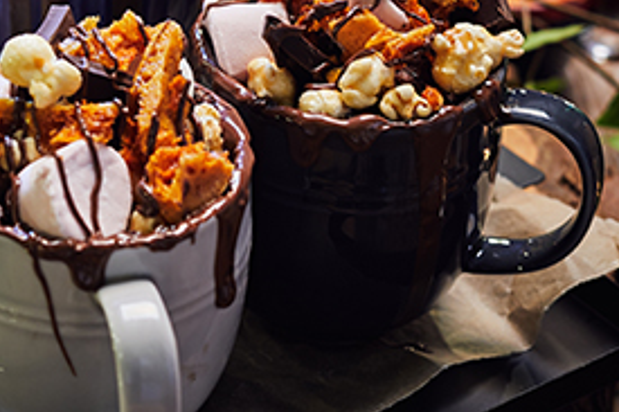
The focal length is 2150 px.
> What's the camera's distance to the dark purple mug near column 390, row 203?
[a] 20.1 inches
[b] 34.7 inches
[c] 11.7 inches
[a] 20.1 inches
